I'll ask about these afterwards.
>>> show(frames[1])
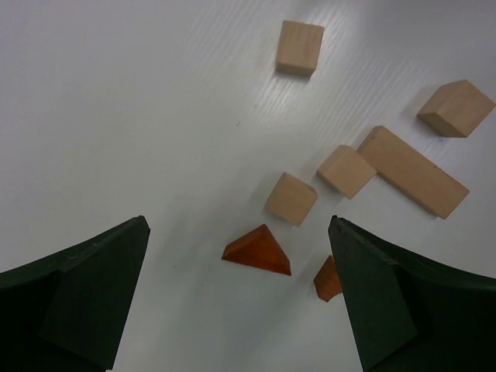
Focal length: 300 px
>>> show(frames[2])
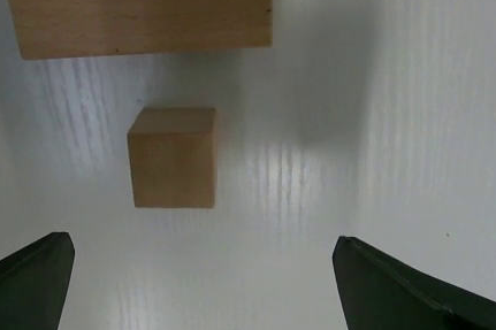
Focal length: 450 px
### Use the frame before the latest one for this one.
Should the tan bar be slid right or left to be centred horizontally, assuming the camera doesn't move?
Left

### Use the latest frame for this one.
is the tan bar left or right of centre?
Left

